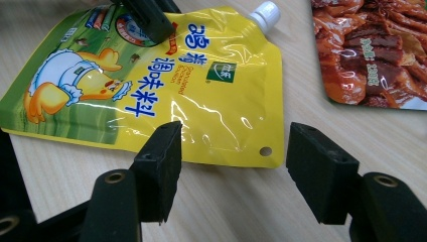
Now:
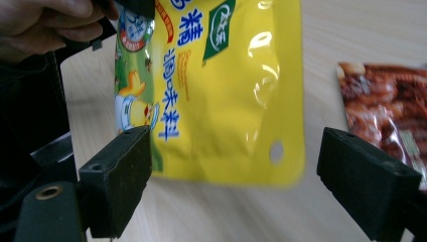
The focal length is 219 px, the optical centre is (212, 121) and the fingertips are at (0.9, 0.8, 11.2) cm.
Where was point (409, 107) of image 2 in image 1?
[372, 17]
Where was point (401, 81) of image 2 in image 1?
out of view
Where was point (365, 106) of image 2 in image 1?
[331, 16]
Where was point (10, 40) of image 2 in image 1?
out of view
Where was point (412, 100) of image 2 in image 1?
[375, 11]
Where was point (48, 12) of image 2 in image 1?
out of view
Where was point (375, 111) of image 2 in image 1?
[340, 20]
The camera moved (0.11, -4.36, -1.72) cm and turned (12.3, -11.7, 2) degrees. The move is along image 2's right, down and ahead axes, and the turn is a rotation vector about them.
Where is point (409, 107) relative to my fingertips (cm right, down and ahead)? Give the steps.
In image 1: (372, 17)
Lens distortion: small
Without the rotation = (372, 17) rotated by (-12.3, 11.7, -2) degrees = (431, 50)
Disparity in y = 50 − 107 = -57 px
Pixels from centre = 50 − 121 = -71 px
Depth = (focal length × move down − pixels from centre × move ahead) ÷ disparity = (219 × (-4.36) − (-71) × (-1.72)) ÷ (-57) = (-954.84 − 122.12) ÷ (-57) = -1076.96 ÷ (-57) = 18.9 cm
Right of the camera = (x − centre x) × depth ÷ focal length = (409 − 212) × 18.9 ÷ 219 = 17.0 cm
Down from the camera = (y − centre y) × depth ÷ focal length = (107 − 121) × 18.9 ÷ 219 = -1.2 cm
From the fingertips = (right, down, depth) − fingertips = (17.0, -1.2, 18.9) − (0.9, 0.8, 11.2) = (16.1, -2.0, 7.7) cm
Between the fingers? no
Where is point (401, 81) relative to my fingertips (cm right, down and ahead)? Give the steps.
In image 1: out of view, so can't triangulate
Estimated depth ≈ 20.5 cm
Right of the camera = (x − centre x) × depth ÷ focal length = (401 − 212) × 20.5 ÷ 219 = 17.7 cm
Down from the camera = (y − centre y) × depth ÷ focal length = (81 − 121) × 20.5 ÷ 219 = -3.7 cm
From the fingertips = (right, down, depth) − fingertips = (17.7, -3.7, 20.5) − (0.9, 0.8, 11.2) = (16.8, -4.5, 9.3) cm
Between the fingers? no
